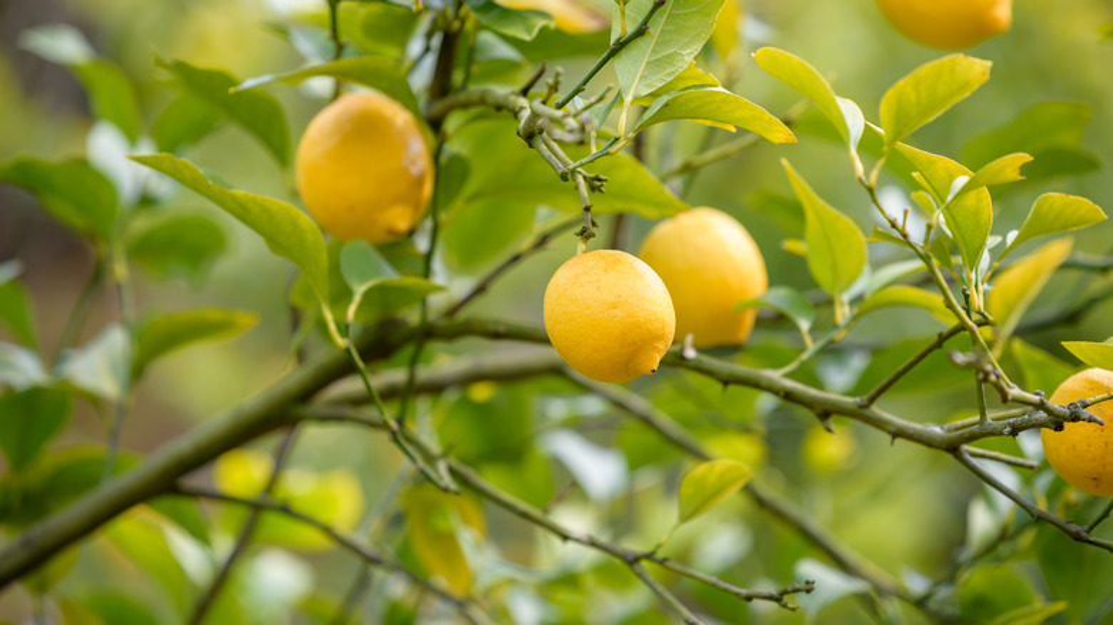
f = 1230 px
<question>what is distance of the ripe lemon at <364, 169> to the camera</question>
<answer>About 0.529 meters.</answer>
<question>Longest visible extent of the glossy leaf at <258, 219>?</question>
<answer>About 0.088 meters.</answer>
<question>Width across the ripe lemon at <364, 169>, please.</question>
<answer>About 0.059 meters.</answer>
